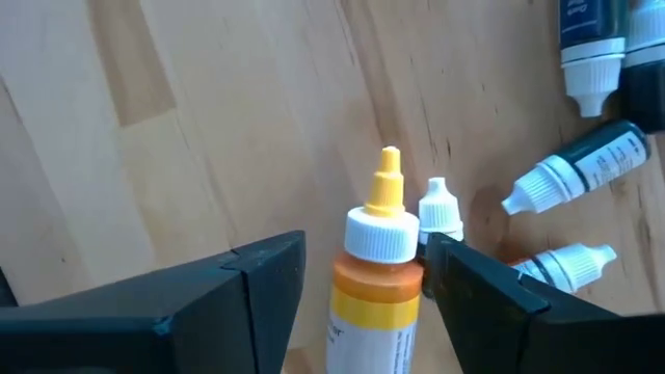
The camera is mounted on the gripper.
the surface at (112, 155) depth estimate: 16.2 centimetres
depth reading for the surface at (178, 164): 15.7 centimetres
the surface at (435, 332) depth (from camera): 15.2 centimetres
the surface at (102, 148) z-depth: 16.2 centimetres
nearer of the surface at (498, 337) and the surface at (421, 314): the surface at (498, 337)
